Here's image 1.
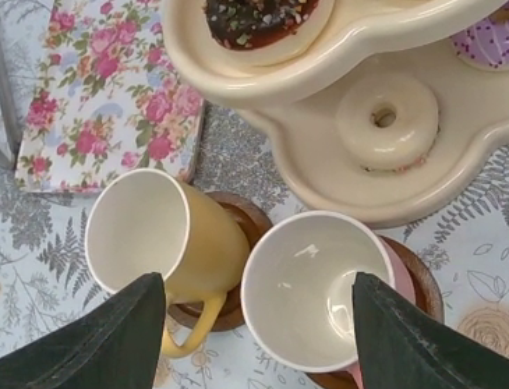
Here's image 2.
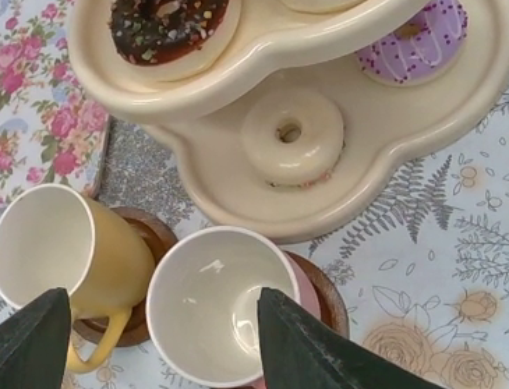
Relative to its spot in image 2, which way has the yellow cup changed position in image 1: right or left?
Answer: right
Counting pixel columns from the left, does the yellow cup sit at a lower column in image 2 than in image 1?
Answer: yes
